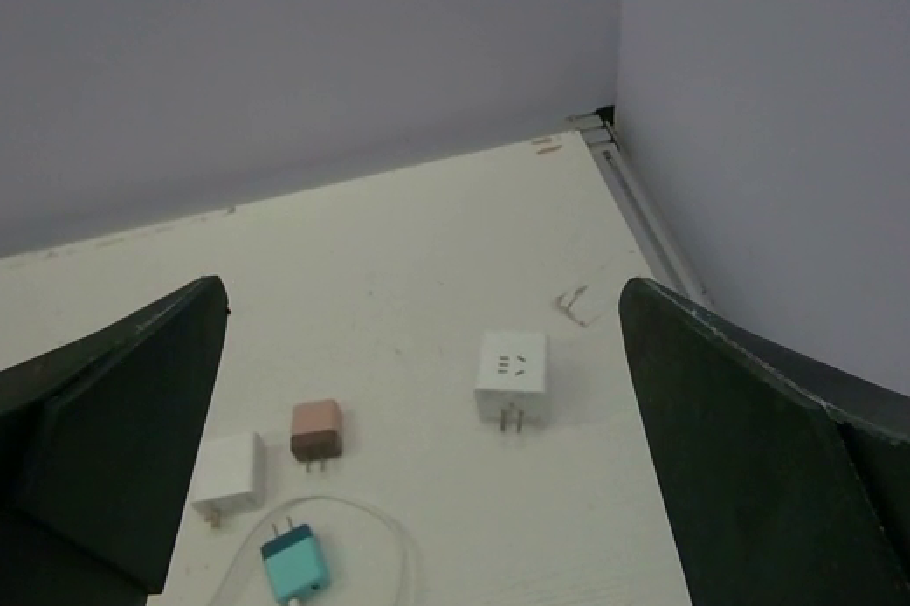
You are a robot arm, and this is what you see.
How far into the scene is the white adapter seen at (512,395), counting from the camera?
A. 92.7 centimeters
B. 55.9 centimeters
B
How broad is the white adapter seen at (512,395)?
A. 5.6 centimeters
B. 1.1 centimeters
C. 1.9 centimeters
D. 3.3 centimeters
A
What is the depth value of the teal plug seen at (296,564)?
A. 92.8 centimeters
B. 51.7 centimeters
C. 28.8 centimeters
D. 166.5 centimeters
B
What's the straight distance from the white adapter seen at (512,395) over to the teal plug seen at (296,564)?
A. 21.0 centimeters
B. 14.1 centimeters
A
